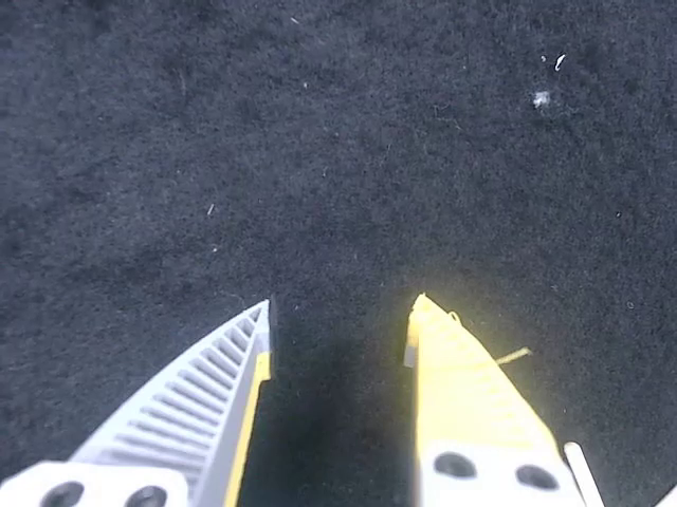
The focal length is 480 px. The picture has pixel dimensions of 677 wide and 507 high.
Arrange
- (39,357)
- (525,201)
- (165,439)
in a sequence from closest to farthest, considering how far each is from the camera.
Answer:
(165,439) → (39,357) → (525,201)

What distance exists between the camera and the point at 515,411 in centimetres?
9.0

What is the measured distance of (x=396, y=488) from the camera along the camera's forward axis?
0.502ft

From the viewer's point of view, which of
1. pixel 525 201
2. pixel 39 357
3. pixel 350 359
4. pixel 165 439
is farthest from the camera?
pixel 525 201

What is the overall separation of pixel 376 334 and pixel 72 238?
0.09 metres

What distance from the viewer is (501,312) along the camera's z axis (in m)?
0.17

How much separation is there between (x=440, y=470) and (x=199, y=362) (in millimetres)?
54

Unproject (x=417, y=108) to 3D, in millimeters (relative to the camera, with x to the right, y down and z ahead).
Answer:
(30, -46, 160)

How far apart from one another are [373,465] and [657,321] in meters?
0.13

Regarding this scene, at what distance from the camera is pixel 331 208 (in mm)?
149

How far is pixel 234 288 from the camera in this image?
0.14 meters

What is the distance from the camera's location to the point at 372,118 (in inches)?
6.10

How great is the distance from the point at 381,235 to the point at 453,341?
0.166 ft

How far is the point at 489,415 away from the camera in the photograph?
3.50 inches

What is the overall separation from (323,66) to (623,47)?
12.6cm

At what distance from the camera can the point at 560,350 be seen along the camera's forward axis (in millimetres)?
175

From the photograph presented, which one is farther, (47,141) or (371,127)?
(371,127)

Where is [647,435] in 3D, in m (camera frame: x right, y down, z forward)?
(0.123, 0.072, 0.184)

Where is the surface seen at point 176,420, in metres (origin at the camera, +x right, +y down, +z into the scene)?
(-0.028, 0.032, 0.089)

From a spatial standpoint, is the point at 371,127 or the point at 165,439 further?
the point at 371,127

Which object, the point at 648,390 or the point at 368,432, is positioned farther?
the point at 648,390

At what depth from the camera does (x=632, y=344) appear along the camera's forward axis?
0.18 metres
